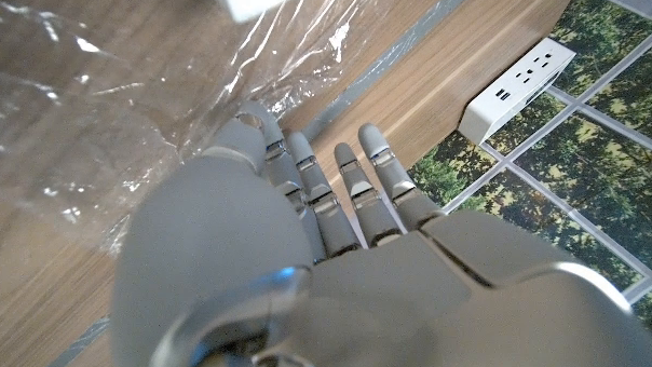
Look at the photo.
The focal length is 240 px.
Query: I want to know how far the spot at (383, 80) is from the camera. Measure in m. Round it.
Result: 0.21 m
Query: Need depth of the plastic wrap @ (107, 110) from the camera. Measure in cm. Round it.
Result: 10 cm
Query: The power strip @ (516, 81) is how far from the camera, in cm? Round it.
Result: 35 cm
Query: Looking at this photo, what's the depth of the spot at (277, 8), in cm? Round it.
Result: 12 cm
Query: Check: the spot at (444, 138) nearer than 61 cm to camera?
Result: yes
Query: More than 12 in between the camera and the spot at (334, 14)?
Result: no
